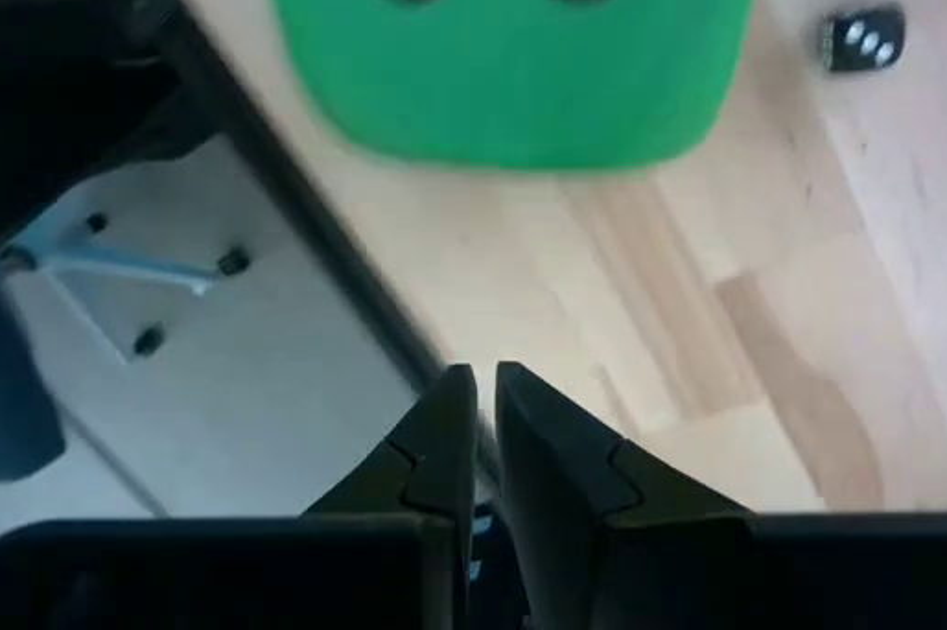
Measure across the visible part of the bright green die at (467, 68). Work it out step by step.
Real span ~ 12.5 cm
Edges: (297, 68), (734, 68)
Apparent span = 734 - 297 = 437 px
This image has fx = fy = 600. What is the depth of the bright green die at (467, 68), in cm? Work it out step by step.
Depth = focal length * real span / apparent span = 600 * 12.5 / 437 = 17.2 cm
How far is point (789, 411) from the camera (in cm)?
19.8
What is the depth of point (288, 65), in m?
0.19
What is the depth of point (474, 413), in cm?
8.7
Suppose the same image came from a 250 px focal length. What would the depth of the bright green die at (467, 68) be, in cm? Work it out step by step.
Depth = focal length * real span / apparent span = 250 * 12.5 / 437 = 7.2 cm
